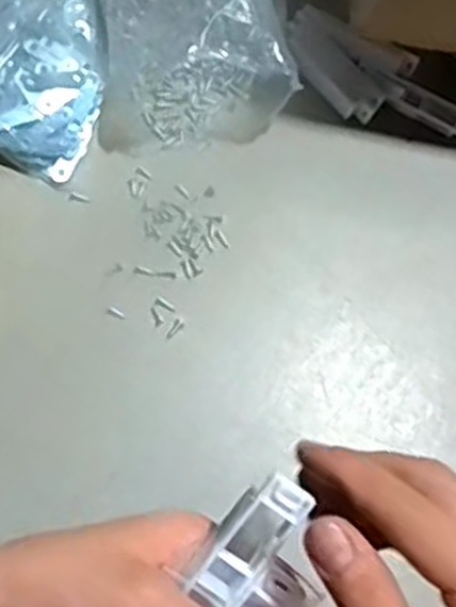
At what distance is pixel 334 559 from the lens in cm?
33.3

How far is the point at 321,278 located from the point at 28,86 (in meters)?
0.24

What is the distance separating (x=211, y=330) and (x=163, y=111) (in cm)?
16.5

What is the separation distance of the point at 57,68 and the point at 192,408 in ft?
0.81

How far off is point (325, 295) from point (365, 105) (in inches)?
5.68

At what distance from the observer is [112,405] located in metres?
0.56

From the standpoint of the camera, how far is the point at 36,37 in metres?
0.58

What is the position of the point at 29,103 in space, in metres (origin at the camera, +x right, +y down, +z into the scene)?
(-0.137, -0.137, 0.568)

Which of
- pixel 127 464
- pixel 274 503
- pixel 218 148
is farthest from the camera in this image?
pixel 218 148

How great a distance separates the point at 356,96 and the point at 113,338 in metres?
0.25

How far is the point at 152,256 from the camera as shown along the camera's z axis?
578 mm

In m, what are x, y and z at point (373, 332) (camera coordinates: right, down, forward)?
(0.093, 0.017, 0.580)

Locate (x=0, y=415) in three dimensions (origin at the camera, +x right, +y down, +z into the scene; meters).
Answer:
(-0.143, 0.070, 0.542)

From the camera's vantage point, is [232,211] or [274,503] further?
[232,211]

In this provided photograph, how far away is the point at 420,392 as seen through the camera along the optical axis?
57.6 centimetres

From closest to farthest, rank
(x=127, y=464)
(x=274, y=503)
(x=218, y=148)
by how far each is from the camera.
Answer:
(x=274, y=503) < (x=127, y=464) < (x=218, y=148)

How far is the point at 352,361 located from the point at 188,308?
0.362 feet

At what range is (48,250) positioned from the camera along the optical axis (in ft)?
1.88

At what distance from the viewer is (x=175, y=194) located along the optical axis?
595 mm

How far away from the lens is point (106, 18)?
1.953ft

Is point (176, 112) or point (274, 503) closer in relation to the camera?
point (274, 503)

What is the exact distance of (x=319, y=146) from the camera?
0.61m
